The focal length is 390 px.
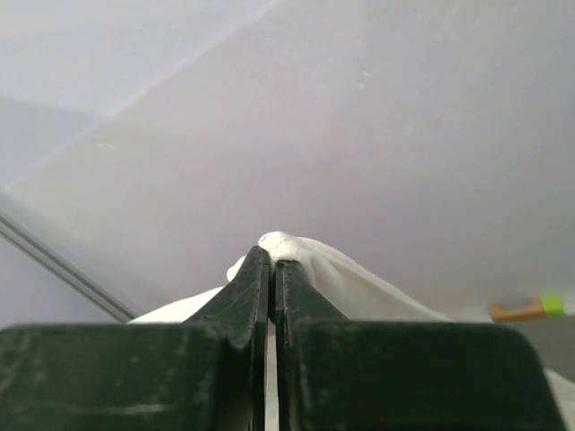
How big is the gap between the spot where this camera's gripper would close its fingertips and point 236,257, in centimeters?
56.9

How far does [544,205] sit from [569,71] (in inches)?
6.96

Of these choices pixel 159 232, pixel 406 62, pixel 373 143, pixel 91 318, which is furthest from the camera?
pixel 91 318

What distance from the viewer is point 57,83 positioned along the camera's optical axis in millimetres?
532

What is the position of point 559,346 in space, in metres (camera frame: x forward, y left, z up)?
(0.561, -0.393, -0.189)

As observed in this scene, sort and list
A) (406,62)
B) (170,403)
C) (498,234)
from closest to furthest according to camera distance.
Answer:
(170,403), (406,62), (498,234)

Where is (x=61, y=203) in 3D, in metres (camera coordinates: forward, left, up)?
(0.713, 0.421, 0.022)

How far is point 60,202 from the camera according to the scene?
71.1 centimetres

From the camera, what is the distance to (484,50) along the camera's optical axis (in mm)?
394

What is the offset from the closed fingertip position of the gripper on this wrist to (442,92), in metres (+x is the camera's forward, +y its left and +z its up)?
(0.282, -0.177, 0.154)

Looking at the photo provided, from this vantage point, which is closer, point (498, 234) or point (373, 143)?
point (373, 143)

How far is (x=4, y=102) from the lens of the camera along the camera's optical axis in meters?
0.57

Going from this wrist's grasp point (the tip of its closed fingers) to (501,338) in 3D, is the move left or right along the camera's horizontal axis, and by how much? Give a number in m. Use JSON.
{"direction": "right", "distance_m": 0.024}

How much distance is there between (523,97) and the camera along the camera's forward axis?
417 millimetres

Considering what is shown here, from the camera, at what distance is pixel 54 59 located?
0.51m

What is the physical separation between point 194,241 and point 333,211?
27.3 centimetres

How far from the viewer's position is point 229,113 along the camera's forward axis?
508mm

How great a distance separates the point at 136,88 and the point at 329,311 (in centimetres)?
51.0

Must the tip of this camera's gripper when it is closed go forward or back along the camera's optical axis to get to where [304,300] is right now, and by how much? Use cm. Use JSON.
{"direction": "back", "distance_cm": 5.5}

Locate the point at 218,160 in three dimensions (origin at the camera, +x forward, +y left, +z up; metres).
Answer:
(0.566, 0.100, 0.080)

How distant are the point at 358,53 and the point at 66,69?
1.264 feet

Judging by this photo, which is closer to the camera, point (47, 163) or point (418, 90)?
point (418, 90)

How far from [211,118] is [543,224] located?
1.526 ft

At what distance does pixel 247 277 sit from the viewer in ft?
0.36

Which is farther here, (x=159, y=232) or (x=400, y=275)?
(x=159, y=232)

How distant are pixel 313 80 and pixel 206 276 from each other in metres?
0.46

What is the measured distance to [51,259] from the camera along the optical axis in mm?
825
